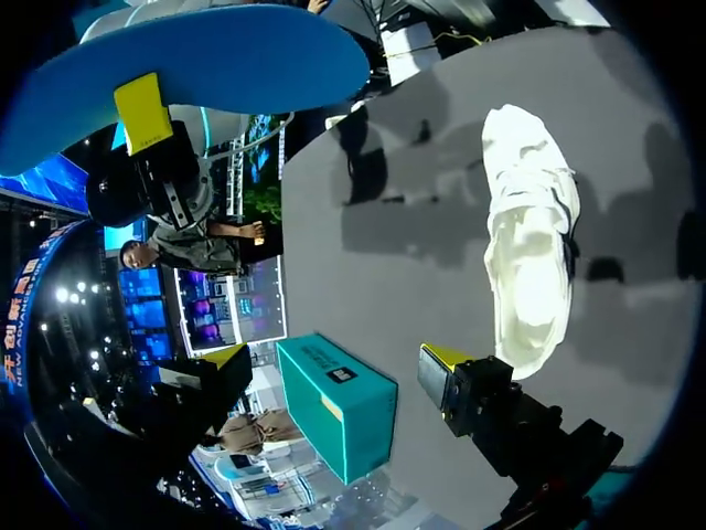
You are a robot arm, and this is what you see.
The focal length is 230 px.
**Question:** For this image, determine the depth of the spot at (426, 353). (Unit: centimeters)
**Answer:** 9.6 cm.

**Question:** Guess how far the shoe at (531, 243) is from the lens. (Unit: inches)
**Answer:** 7.7 in.

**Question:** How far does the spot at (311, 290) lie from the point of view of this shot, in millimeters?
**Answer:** 741 mm.

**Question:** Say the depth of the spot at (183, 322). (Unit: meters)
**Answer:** 4.293 m.

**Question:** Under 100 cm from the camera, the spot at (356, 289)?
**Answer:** Yep.

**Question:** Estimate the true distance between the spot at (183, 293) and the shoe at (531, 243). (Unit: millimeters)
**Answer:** 5696 mm.

